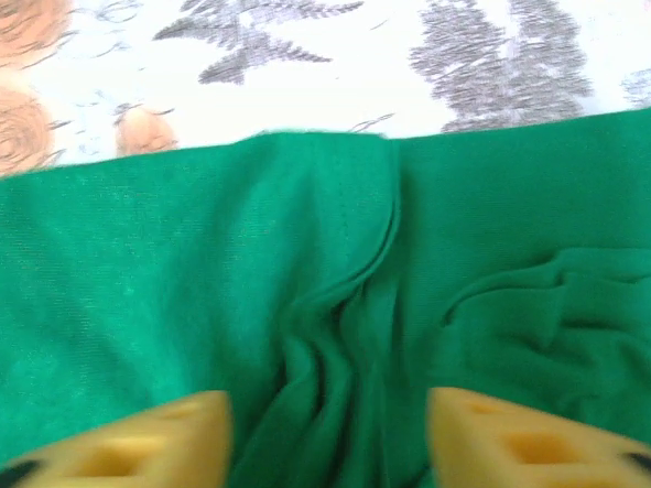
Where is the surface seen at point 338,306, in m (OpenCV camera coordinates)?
(0.004, 0.020, 0.134)

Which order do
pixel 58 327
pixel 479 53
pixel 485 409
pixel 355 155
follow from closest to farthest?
pixel 485 409, pixel 58 327, pixel 355 155, pixel 479 53

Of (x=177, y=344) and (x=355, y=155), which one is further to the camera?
(x=355, y=155)

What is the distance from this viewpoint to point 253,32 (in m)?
0.15

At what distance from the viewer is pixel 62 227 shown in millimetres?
121

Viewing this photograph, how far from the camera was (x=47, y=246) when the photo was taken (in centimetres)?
12.0

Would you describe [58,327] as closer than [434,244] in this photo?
Yes

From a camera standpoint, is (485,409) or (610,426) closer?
(485,409)

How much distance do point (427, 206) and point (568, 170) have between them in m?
0.06

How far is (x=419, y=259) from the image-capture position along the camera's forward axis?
5.54 inches

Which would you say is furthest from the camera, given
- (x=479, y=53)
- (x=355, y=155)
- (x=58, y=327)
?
(x=479, y=53)

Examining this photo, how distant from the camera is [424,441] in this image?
0.14 meters

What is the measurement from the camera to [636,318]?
0.16m

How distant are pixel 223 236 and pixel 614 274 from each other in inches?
5.56

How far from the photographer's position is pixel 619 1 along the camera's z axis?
204 millimetres

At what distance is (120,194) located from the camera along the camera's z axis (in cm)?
12.6

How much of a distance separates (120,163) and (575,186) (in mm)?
160

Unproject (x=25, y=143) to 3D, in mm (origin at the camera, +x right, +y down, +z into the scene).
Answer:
(-90, -30, 127)

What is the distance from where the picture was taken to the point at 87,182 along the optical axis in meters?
0.13

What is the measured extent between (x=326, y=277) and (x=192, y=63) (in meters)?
0.08

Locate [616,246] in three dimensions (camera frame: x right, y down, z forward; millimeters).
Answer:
(110, 1, 161)

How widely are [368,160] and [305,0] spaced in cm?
6.7

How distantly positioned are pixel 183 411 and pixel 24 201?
8.5 cm
